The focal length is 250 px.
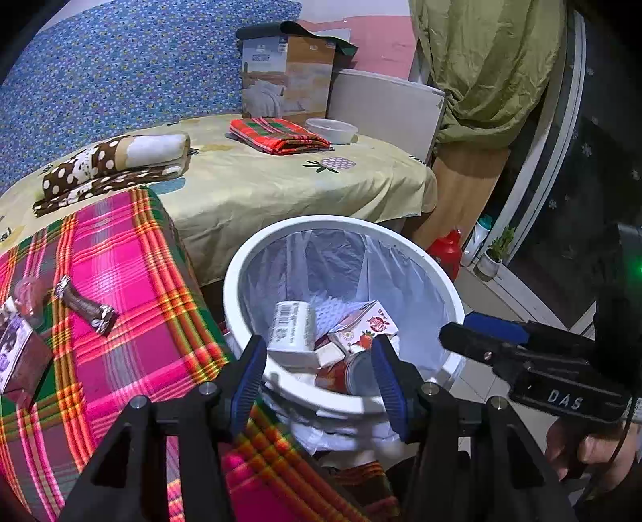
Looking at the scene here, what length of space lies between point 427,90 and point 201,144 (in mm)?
890

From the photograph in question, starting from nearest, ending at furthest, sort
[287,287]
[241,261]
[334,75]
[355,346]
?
[241,261]
[355,346]
[287,287]
[334,75]

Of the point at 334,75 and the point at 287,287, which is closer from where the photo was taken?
the point at 287,287

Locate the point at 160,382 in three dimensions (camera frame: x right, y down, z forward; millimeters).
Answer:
(-109, 73, 136)

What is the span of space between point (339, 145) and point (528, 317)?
1.131 metres

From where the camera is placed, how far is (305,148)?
29.06 inches

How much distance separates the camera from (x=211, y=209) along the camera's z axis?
17.61 inches

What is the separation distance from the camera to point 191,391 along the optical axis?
2.77 inches

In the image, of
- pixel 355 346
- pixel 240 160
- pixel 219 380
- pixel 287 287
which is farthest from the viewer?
pixel 240 160

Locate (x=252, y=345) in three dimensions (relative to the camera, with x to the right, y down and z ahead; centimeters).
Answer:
(-2.9, 3.0, 10.4)

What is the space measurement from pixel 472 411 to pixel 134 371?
0.200 m

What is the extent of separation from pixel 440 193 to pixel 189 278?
1036mm

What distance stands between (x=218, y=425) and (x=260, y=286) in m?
0.221

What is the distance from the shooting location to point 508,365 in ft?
0.306

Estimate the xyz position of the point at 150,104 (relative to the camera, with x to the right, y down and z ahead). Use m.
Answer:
(-0.826, -0.854, 0.781)

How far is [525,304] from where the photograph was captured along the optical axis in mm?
831

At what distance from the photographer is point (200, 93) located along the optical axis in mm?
921

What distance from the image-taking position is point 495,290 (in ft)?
2.976

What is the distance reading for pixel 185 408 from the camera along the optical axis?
0.201ft

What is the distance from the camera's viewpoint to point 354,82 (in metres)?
0.932

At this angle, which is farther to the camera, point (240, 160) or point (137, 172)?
point (240, 160)

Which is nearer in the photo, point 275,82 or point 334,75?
point 275,82

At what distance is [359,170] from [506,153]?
61.0 cm
